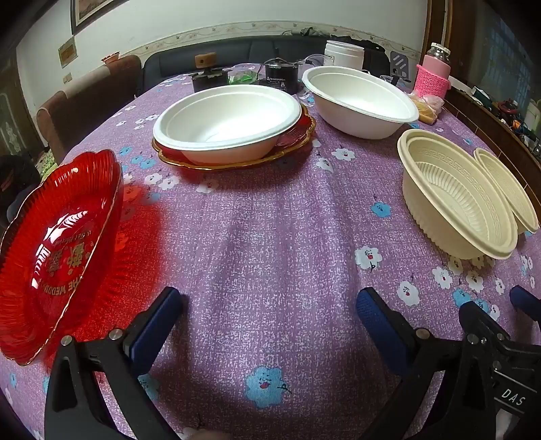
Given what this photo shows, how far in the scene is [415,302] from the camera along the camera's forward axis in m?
0.105

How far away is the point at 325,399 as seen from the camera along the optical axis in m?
0.076

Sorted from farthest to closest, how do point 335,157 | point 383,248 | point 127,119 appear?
point 127,119, point 335,157, point 383,248

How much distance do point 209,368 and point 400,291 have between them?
4.79 inches

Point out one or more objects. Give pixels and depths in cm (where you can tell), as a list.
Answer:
- white bowl (230, 125): 20.2 cm
- red ribbed plate (57, 250)

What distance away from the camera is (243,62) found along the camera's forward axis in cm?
101.2

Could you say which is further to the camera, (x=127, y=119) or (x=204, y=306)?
(x=127, y=119)

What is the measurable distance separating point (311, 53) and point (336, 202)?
4.533ft

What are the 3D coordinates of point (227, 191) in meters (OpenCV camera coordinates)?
(-0.033, -0.028, 0.161)

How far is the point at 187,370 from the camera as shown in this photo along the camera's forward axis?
0.278ft

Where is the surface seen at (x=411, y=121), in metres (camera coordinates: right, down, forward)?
(0.148, -0.111, 0.159)

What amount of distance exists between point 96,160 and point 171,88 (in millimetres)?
388

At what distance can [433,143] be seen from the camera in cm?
14.9

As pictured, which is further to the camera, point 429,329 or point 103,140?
point 103,140

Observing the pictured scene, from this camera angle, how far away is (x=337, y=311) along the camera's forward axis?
4.09 inches

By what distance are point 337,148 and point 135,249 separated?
0.209 m

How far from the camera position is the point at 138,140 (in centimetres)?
22.6

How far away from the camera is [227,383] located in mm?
82
